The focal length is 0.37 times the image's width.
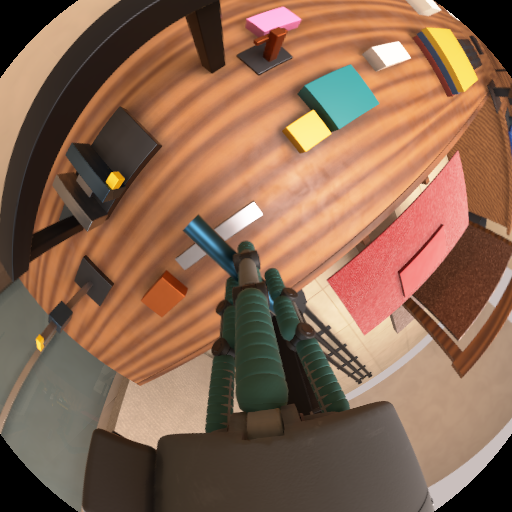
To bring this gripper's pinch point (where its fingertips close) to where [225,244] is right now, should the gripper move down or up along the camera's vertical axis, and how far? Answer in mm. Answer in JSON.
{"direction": "up", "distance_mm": 28}

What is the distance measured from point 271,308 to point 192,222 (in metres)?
0.115

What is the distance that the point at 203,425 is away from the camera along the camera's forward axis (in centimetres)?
87.6

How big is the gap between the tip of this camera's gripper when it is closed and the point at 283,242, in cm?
18.2

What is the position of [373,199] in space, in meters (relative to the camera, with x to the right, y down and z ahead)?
(0.241, -0.116, 0.321)

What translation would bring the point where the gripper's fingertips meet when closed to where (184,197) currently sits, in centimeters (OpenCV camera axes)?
(-11.6, -11.7, 11.6)

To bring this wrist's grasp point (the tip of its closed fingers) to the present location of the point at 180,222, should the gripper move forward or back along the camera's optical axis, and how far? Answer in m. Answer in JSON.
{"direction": "forward", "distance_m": 0.133}

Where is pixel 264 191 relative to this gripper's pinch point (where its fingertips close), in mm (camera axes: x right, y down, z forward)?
(18, -126, 126)

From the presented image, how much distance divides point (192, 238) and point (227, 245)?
0.031m

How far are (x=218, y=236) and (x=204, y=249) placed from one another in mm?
16

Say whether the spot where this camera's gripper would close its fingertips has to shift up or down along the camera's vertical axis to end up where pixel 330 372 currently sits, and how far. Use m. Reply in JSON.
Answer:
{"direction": "down", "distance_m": 0.050}

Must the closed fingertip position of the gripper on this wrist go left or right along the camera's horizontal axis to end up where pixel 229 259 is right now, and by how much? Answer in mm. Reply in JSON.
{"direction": "left", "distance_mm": 19}

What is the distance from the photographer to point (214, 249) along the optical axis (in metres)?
0.155

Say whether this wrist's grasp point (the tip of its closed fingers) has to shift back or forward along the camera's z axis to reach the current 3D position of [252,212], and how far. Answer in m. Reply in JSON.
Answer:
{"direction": "forward", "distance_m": 0.131}

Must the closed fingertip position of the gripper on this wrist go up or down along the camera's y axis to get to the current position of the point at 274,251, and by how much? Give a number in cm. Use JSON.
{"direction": "up", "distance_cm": 2.7}

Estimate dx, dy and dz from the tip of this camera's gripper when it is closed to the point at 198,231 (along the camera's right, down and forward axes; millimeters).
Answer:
(-43, -38, -28)

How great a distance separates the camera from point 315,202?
316mm

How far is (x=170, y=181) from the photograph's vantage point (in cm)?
27.6

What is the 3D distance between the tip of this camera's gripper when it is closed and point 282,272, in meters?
0.203

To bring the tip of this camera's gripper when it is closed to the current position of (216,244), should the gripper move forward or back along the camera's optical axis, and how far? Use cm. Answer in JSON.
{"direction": "back", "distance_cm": 2.0}
